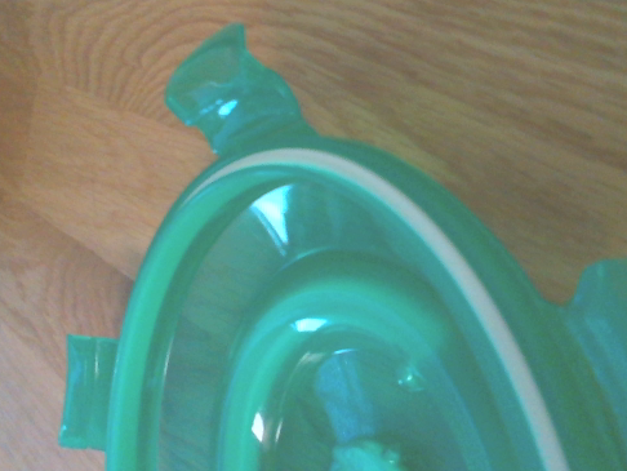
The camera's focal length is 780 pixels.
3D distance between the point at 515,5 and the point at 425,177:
0.037 metres.
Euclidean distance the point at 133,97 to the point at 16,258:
0.100 metres.
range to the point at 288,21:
0.195 metres.
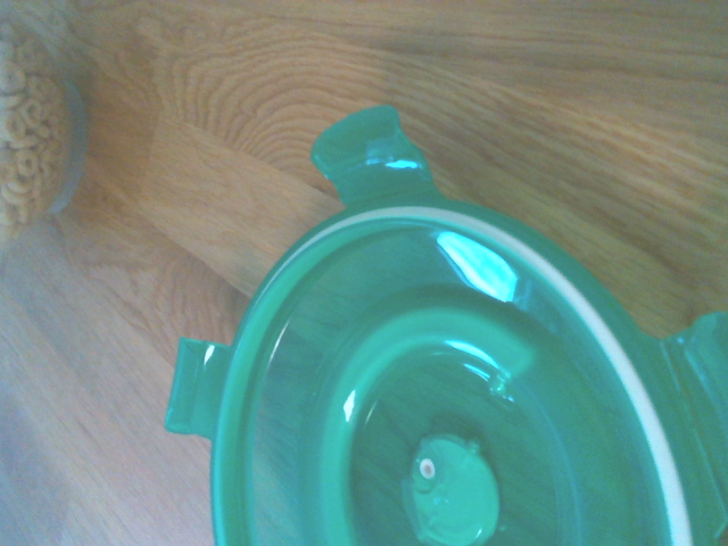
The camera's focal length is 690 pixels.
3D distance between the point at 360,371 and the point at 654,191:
0.099 metres.
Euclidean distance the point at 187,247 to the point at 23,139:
0.095 metres.
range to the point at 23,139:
0.315 metres.
